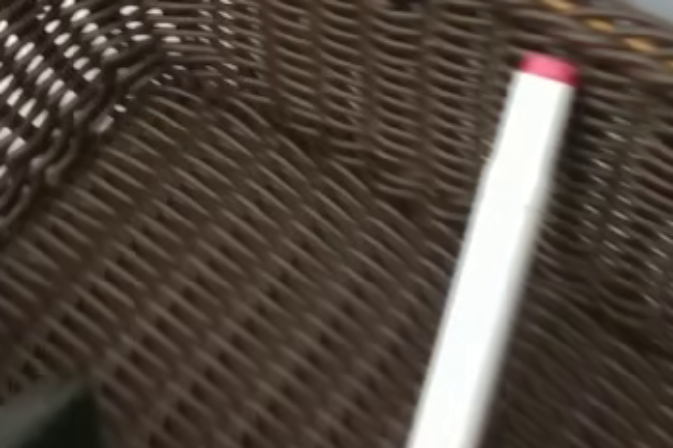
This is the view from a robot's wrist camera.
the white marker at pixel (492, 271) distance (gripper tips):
225 mm
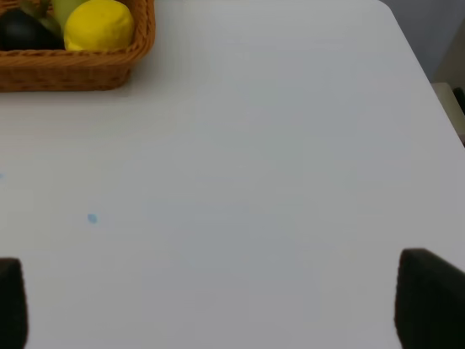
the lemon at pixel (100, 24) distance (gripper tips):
429 mm
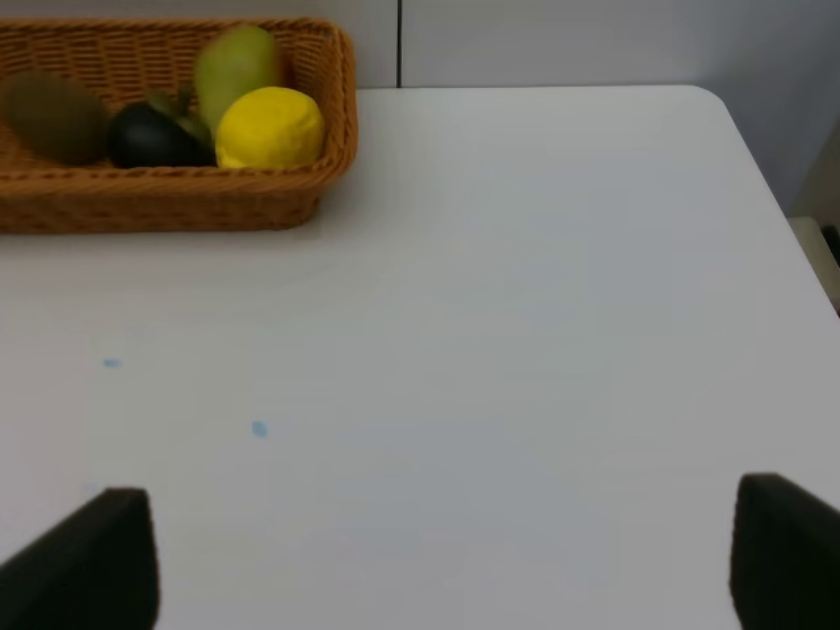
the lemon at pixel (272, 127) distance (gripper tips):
428 mm
